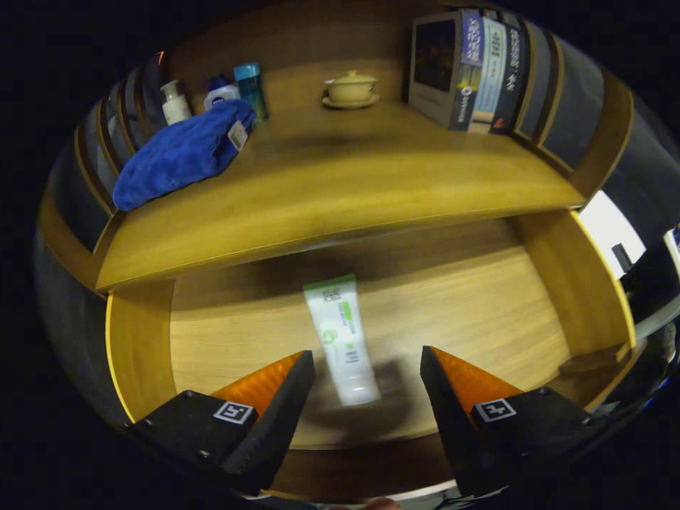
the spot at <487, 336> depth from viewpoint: 19.0 cm
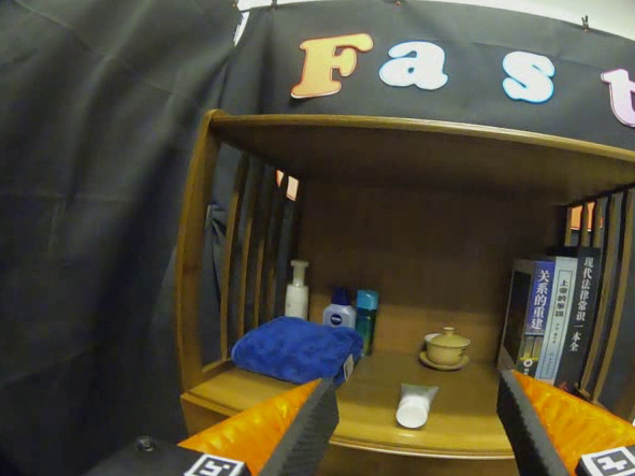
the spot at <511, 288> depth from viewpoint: 58.3 cm
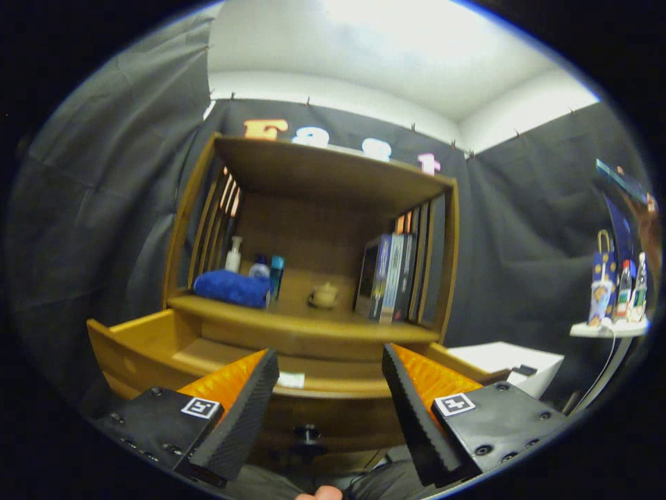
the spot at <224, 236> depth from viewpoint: 67.9 cm
